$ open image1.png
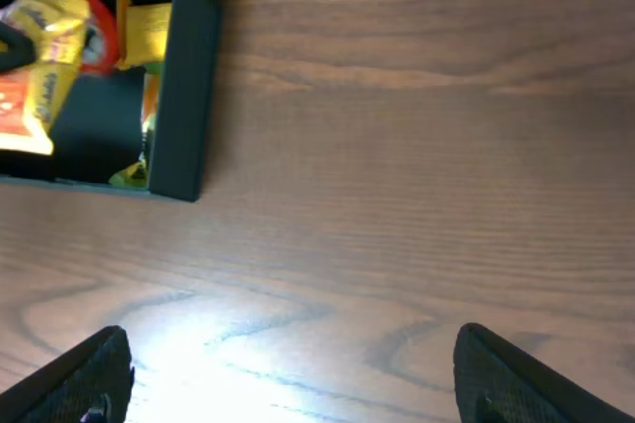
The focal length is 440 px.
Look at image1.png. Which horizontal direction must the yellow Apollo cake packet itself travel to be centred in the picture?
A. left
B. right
B
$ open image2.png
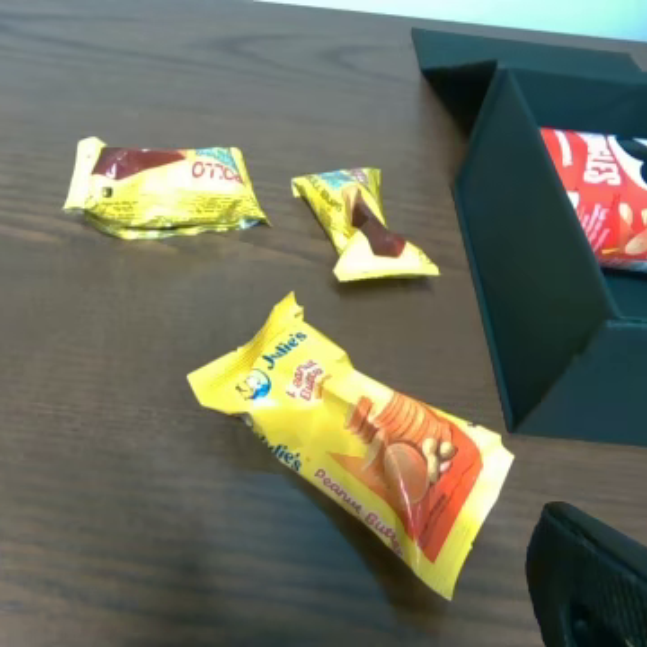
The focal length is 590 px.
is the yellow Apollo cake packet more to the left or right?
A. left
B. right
A
